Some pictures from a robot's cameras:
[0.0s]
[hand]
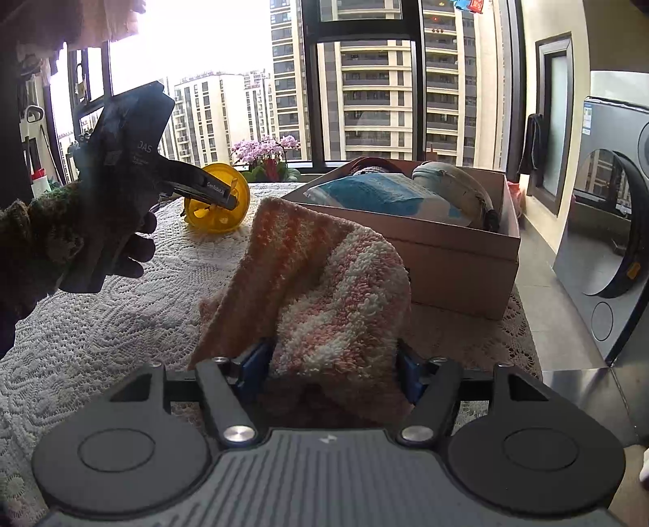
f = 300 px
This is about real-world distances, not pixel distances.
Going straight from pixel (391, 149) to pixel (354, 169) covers 1.71 metres.
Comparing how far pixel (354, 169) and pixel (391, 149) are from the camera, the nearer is pixel (354, 169).
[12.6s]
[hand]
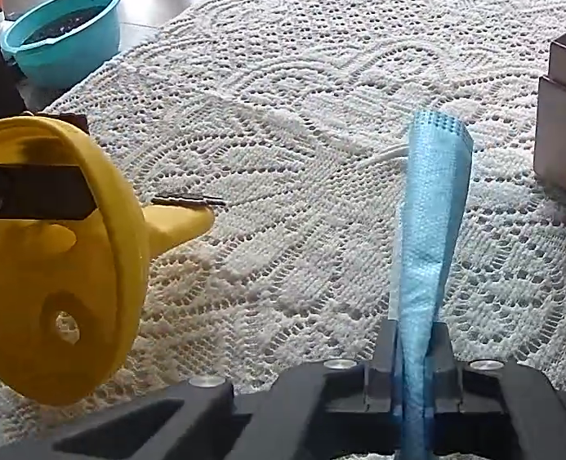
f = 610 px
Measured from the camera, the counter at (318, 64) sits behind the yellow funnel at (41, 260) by 0.16 metres.
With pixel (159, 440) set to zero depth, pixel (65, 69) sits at 1.47 metres.
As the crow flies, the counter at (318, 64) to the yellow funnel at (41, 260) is 0.22 metres.
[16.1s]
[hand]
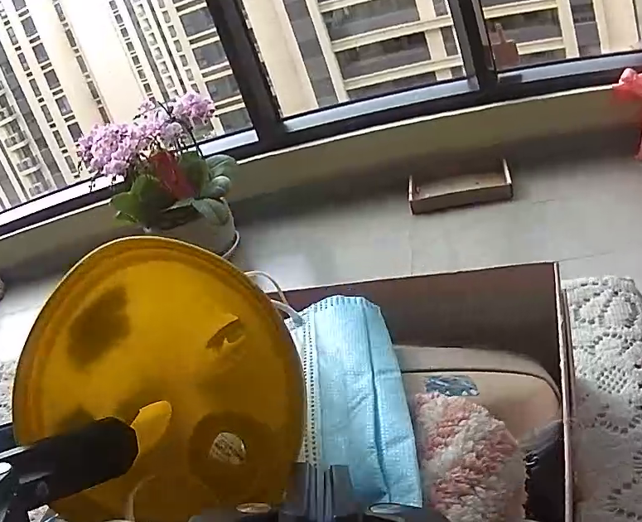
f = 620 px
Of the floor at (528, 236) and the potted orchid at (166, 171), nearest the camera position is the floor.
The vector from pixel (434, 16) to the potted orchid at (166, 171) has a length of 0.89 metres.
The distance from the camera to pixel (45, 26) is 1.85 metres.
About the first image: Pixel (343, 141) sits 1.89 metres from the camera.
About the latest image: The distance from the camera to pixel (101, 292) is 0.19 metres.
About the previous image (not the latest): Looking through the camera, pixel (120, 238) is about 0.18 metres away.
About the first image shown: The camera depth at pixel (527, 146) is 1.36 metres.
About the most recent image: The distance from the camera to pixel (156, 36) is 1.84 metres.
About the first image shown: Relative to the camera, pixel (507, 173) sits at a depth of 1.68 metres.
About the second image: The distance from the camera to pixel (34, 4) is 2.28 metres.
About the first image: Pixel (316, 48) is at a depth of 1.53 metres.
